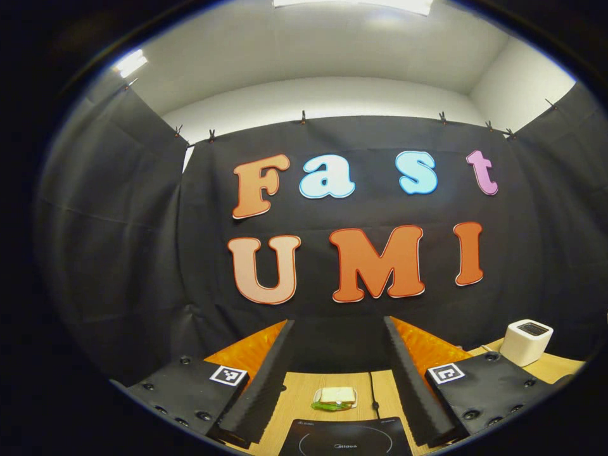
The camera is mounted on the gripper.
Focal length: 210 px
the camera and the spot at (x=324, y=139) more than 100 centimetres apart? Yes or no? no
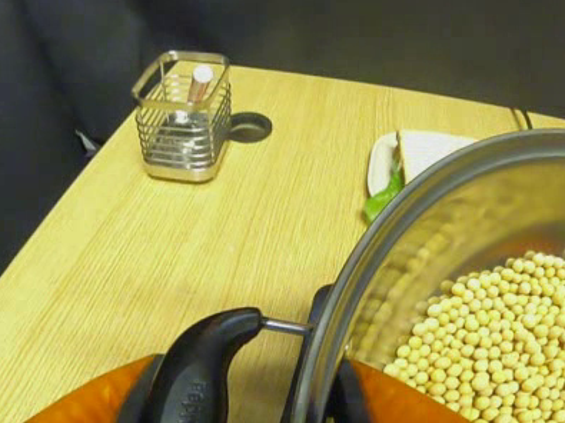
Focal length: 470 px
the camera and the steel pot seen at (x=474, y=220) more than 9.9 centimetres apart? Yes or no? yes
